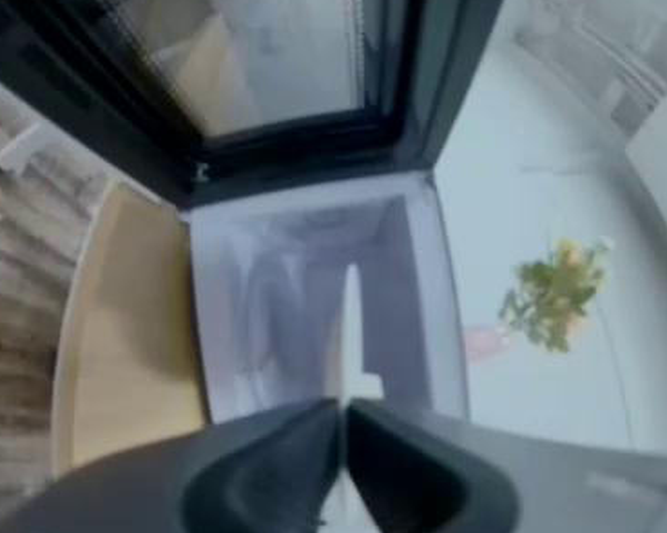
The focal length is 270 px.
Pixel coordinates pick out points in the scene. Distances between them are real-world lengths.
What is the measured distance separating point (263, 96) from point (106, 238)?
0.484ft

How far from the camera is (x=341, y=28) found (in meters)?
0.107

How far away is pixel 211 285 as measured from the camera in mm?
241

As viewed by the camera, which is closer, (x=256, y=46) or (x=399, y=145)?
(x=256, y=46)

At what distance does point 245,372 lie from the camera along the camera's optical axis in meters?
0.239

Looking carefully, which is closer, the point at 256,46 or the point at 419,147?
the point at 256,46

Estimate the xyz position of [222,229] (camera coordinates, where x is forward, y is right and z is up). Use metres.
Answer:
(0.249, -0.106, 0.035)

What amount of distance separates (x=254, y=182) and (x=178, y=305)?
0.439 feet

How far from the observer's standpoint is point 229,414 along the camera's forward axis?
227 millimetres

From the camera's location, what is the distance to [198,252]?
0.799 feet

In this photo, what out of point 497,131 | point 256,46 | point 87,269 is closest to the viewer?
point 256,46

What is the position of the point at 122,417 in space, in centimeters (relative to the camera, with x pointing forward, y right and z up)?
(14.4, -14.2, -10.2)

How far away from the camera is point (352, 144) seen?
0.190m

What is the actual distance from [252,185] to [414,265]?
6.06 inches

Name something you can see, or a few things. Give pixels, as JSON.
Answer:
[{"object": "plate", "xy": [345, 325]}]

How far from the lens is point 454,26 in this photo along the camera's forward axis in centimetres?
9.6

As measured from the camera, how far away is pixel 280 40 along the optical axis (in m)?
0.112

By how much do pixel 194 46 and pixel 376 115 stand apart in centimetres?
11.5
